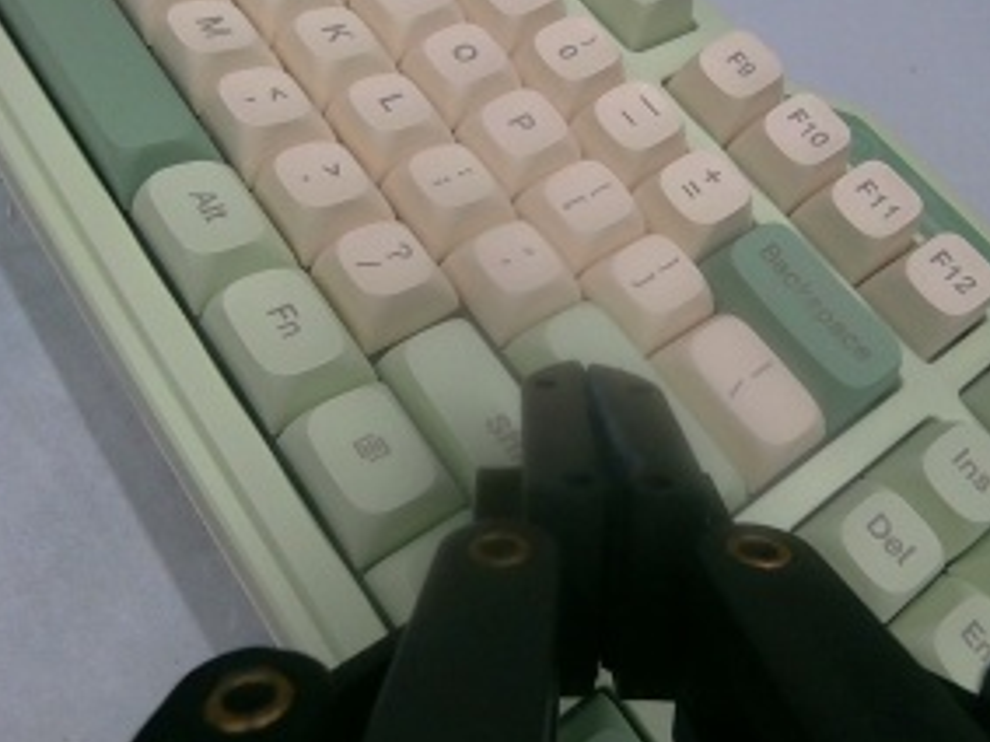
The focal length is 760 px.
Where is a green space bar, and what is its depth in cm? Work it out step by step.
Location: (141, 134)
Edges: (58, 103), (144, 49)
Span in pixels = sqrt((144 - 58)^2 + (103 - 49)^2) = 102 px
Physical span: about 1.7 cm
Depth = focal length * physical span / span in pixels = 760 * 1.7 / 102 = 12.7 cm
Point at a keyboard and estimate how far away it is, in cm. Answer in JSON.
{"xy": [386, 194], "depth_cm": 12.8}
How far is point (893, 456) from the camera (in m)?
0.123
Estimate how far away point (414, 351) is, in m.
0.111
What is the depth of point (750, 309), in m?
0.127
